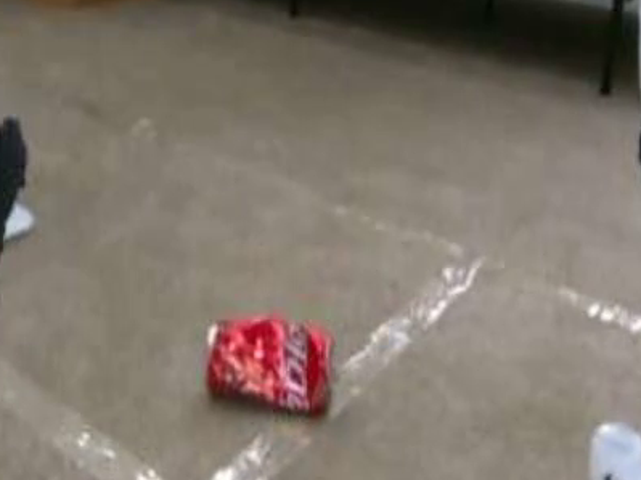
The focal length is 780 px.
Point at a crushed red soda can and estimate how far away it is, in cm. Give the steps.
Location: (265, 358)
Endpoints: (209, 352), (329, 372)
Size in the image = √((329 - 209)² + (372 - 352)²) = 122 px
Actual size ≈ 12.7 cm
Distance = focal length · actual size / size in the image = 780 · 12.7 / 122 = 81.2 cm
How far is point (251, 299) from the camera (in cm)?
100.3
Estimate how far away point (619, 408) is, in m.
0.855
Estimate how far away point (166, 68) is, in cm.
189.3
